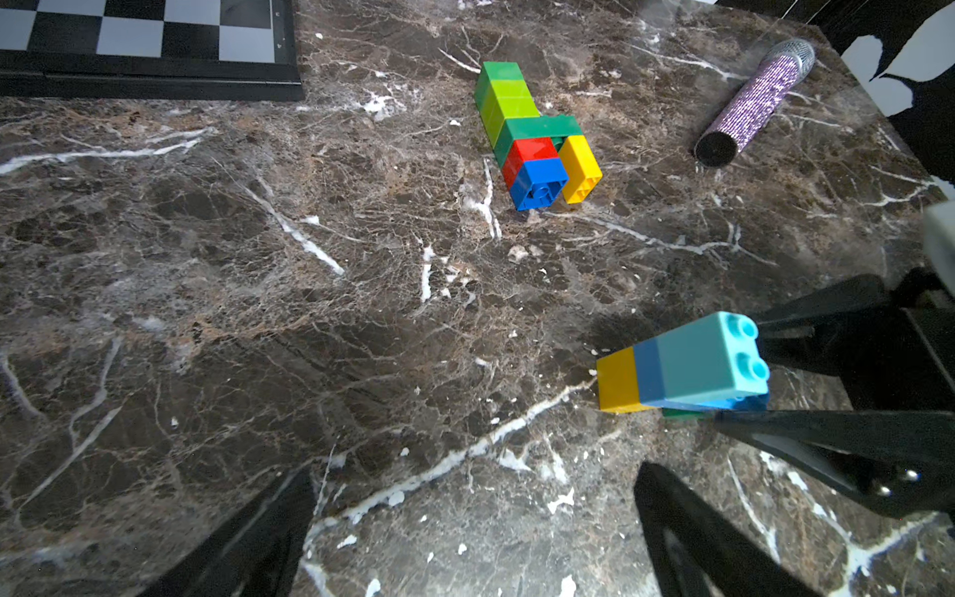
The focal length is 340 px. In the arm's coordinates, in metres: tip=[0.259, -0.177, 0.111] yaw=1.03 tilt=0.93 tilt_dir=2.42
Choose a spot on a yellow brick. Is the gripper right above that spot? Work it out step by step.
Yellow brick: pixel (618, 390)
Where the gripper would land: (426, 470)
Offset right in the image ~ 0.112 m
Offset up in the image ~ 0.041 m
Image right, in the arm's axes = (cos(yaw), sin(yaw)) = (cos(1.03), sin(1.03)) = (0.515, 0.857)
Image up, in the arm's axes = (-sin(yaw), cos(yaw)) = (-0.857, 0.515)
Move = offset right * image right + offset up * image up = 0.112 * (0.515, 0.857) + 0.041 * (-0.857, 0.515) = (0.023, 0.117) m
New position = tip + move = (0.259, -0.177) + (0.023, 0.117) = (0.282, -0.060) m
Length of the move = sqrt(0.023**2 + 0.117**2) = 0.119 m
Lined up (within 0.02 m)? 0.119 >= 0.02, so no
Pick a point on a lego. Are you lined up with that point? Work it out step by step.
Lego: pixel (542, 177)
Where the gripper would land: (426, 470)
Offset right in the image ~ 0.069 m
Offset up in the image ~ 0.176 m
Image right, in the arm's axes = (cos(yaw), sin(yaw)) = (cos(1.03), sin(1.03)) = (0.515, 0.857)
Image up, in the arm's axes = (-sin(yaw), cos(yaw)) = (-0.857, 0.515)
Move = offset right * image right + offset up * image up = 0.069 * (0.515, 0.857) + 0.176 * (-0.857, 0.515) = (-0.115, 0.150) m
New position = tip + move = (0.259, -0.177) + (-0.115, 0.150) = (0.144, -0.027) m
Length of the move = sqrt((-0.115)**2 + 0.150**2) = 0.189 m
Lined up (within 0.02 m)? 0.189 >= 0.02, so no
